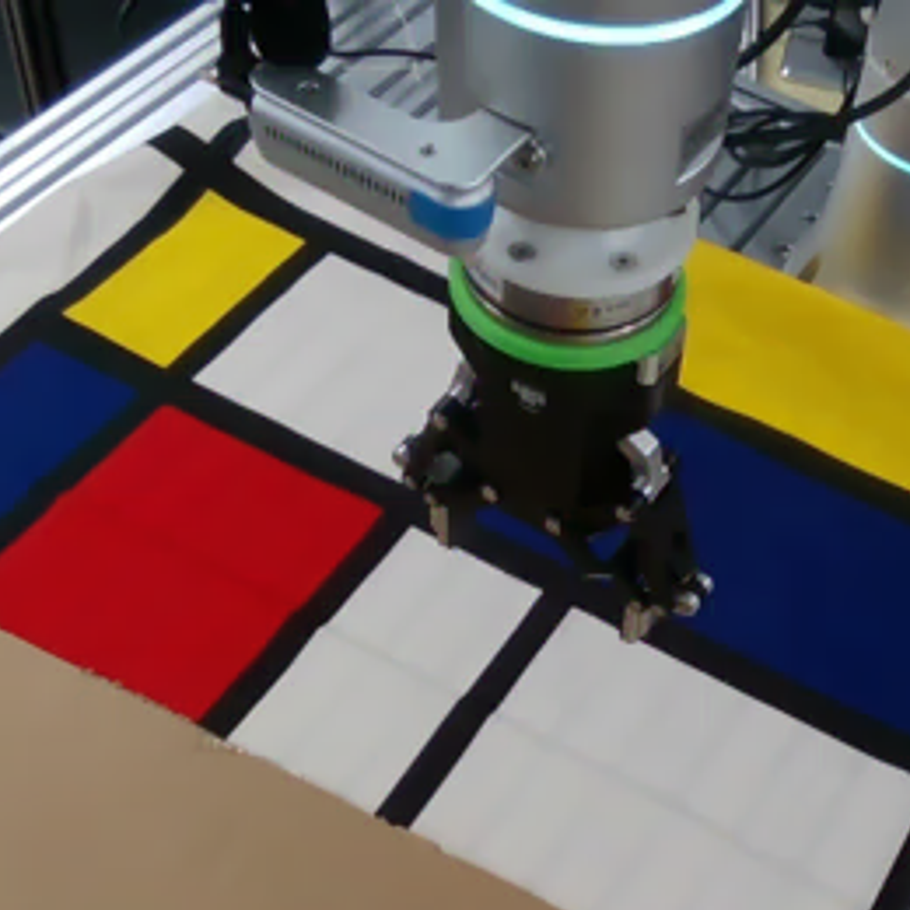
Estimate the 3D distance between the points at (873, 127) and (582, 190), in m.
0.57
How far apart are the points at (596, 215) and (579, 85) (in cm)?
4.9
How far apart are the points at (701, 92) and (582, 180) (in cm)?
4.6
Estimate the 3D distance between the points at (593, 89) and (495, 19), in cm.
3.5
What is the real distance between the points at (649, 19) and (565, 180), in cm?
6.2
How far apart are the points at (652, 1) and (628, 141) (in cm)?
4.9
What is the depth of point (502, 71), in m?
0.48
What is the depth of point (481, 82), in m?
0.49
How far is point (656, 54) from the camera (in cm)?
48.0
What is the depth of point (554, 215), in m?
0.52
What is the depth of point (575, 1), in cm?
45.4
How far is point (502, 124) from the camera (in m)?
0.50
